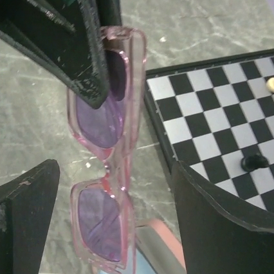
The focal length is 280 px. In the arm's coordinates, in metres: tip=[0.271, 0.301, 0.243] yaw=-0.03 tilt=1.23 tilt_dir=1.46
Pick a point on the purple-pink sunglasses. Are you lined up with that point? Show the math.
Purple-pink sunglasses: pixel (100, 117)
Going straight down, the gripper lands at: (113, 167)
Gap right in the image ≈ -0.009 m
Gap up in the image ≈ 0.024 m
Image right, in the arm's axes = (cos(yaw), sin(yaw)) = (cos(-0.03), sin(-0.03)) = (1.000, -0.030)
Image up, in the arm's axes = (-sin(yaw), cos(yaw)) = (0.030, 1.000)
Move = gap right · image right + gap up · image up = -0.009 · (1.000, -0.030) + 0.024 · (0.030, 1.000) = (-0.008, 0.024) m
Target = tip + move = (0.271, 0.301) + (-0.008, 0.024) = (0.263, 0.325) m
Length of the move = √((-0.008)² + 0.024²) = 0.025 m
Lined up (within 0.02 m)? 0.025 ≥ 0.02, so no
